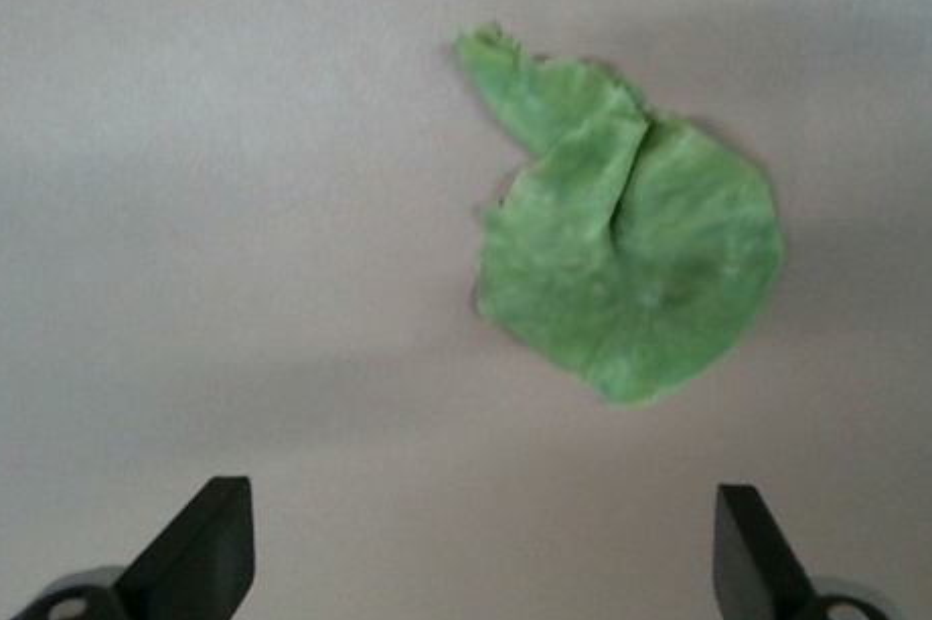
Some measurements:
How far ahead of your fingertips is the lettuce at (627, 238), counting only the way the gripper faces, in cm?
12.1 cm.
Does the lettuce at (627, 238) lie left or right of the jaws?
Confirmed: right.
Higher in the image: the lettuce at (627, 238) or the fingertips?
The lettuce at (627, 238) is higher in the image.
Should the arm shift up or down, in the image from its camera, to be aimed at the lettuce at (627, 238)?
Move the hand up.
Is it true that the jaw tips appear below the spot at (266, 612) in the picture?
No.
